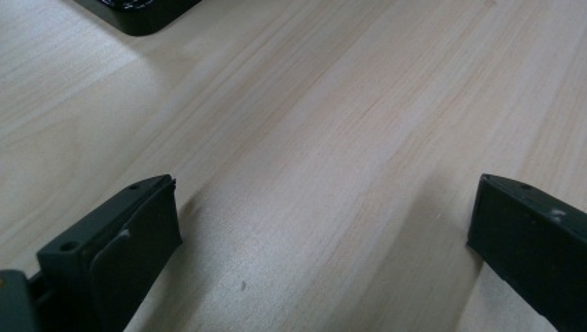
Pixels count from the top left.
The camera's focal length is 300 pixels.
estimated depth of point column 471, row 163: 4.3 in.
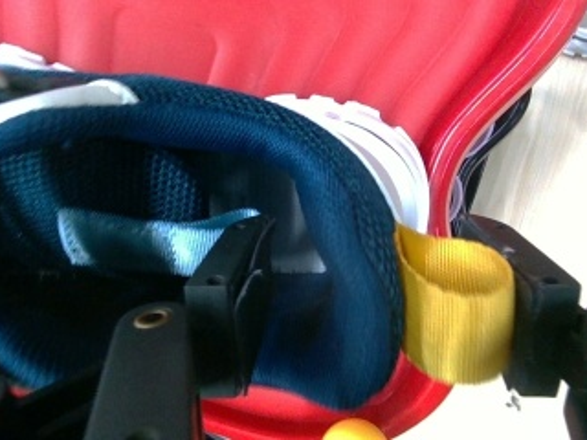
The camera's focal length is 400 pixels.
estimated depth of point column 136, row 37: 6.3 in.
